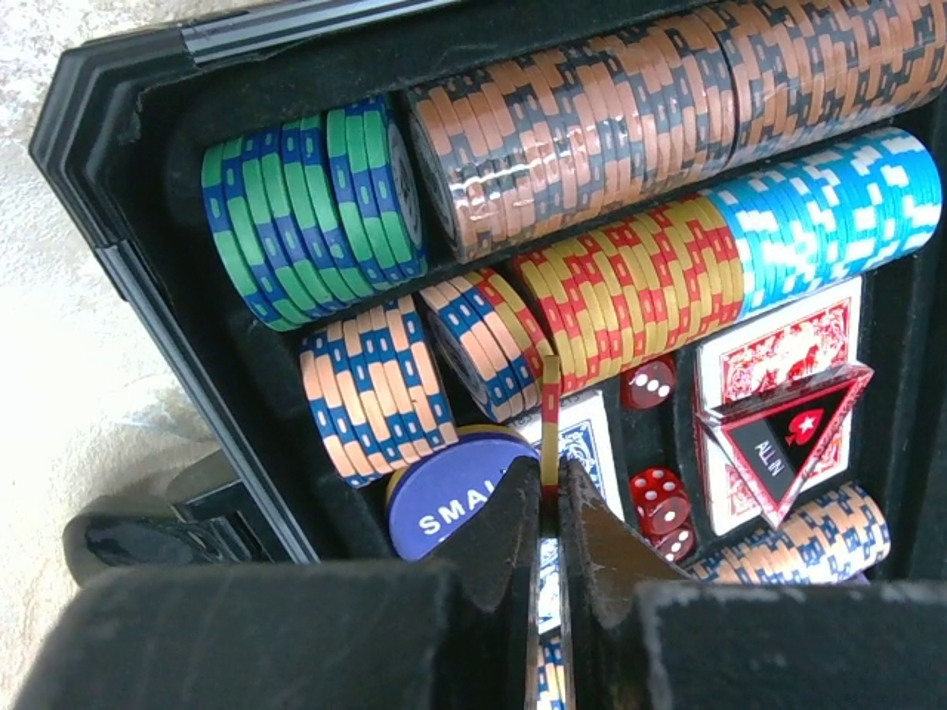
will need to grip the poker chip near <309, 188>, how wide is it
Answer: 1.4 inches wide.
